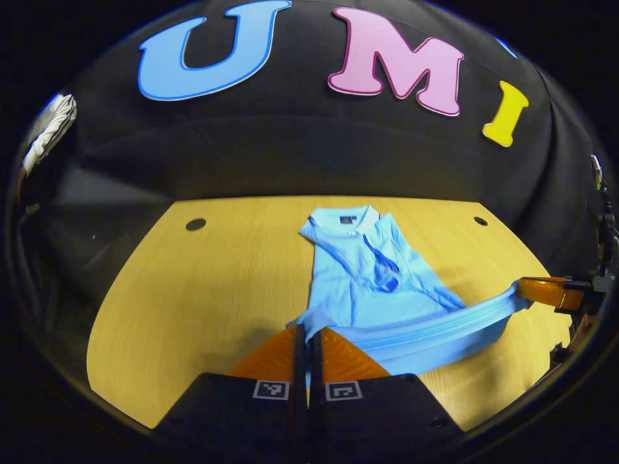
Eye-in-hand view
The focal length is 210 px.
Query: how far apart the point at [148, 209] and the shirt at [366, 278]
Tell me briefly.
Result: I get 62.0 centimeters.
Query: Along the viewing direction, how far away is the point at [148, 209]? Tell me briefly.
Result: Depth: 48.5 centimeters.
Query: At what distance from the camera does the shirt at [366, 278] appear? Tell me briefly.
Result: The depth is 31.3 centimeters.
Query: Tell me if the point at [309, 129] is nearer to the camera than 61 centimeters. (yes/no)
Result: yes
Query: How distant is the point at [485, 245] from the point at [158, 329]? Tell me briefly.
Result: The distance is about 72.7 centimeters.
Query: Give the depth of the point at [158, 329] relative to the camera. Tell me briefly.
Result: Somewhere near 22.1 centimeters.
Query: The point at [309, 129] and the point at [369, 118]: distance? Tell me briefly.
Result: Just about 13.5 centimeters.
Query: In this image, which is closer: the point at [375, 156] or the point at [369, 118]? Tell me briefly.
Result: The point at [369, 118], by the look of it.
